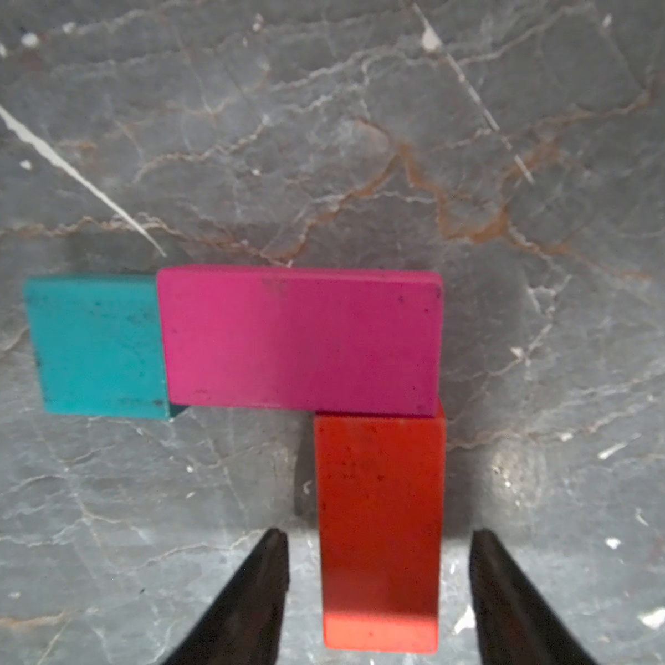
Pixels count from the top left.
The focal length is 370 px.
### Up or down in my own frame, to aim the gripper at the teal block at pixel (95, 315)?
up

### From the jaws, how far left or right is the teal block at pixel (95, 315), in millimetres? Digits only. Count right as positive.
-64

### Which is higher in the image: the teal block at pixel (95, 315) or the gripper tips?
The teal block at pixel (95, 315)

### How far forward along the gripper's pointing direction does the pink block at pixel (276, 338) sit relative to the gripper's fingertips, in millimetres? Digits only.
9

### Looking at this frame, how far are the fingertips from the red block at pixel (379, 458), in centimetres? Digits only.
3

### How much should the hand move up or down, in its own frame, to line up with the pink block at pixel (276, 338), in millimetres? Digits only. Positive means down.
-51

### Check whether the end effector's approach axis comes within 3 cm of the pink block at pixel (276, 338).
No

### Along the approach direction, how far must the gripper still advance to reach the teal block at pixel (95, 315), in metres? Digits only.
0.01

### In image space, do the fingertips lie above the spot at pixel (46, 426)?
No

